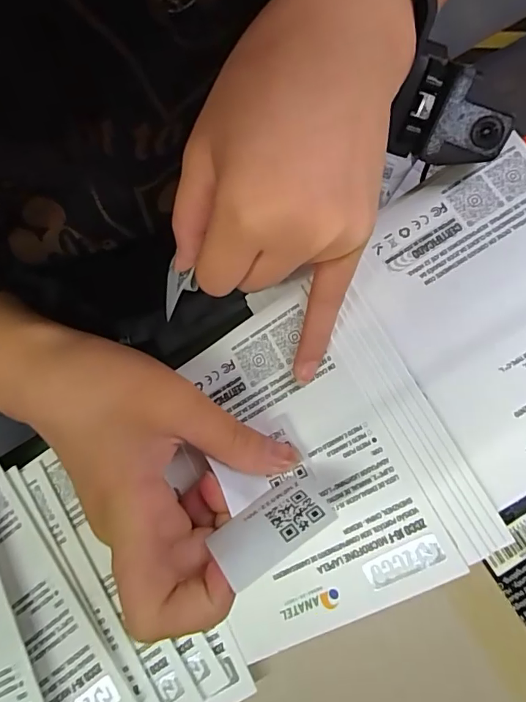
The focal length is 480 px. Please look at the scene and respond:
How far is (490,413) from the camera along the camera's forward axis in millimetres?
179

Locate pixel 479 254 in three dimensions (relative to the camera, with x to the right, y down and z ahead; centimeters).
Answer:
(8.6, -3.8, 19.0)

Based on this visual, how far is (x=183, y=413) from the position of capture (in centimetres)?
16.7

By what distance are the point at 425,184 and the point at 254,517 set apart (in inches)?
5.90

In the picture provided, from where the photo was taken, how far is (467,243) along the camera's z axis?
0.192 m

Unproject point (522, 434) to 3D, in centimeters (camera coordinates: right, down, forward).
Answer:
(9.6, 3.1, 17.6)

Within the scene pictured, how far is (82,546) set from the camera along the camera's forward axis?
0.200m

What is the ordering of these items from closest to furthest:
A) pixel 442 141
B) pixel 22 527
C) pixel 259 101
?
pixel 259 101, pixel 442 141, pixel 22 527

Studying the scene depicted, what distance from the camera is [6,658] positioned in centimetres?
18.4

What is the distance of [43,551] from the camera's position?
0.199 meters

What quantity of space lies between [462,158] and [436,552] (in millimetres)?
145

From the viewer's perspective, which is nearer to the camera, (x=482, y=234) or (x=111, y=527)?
(x=111, y=527)

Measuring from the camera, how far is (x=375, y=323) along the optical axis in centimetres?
18.9

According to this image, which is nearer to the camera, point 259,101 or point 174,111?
point 259,101

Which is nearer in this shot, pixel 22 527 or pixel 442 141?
pixel 442 141

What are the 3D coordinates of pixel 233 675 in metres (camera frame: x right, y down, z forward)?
(-0.012, 0.129, 0.189)

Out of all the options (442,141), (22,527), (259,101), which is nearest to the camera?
(259,101)

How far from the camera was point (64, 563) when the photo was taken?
0.647ft

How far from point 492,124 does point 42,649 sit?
0.265m

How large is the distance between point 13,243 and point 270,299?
0.532 ft

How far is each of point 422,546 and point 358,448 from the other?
4.0cm

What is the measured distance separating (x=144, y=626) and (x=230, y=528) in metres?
0.039

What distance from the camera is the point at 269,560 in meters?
0.145
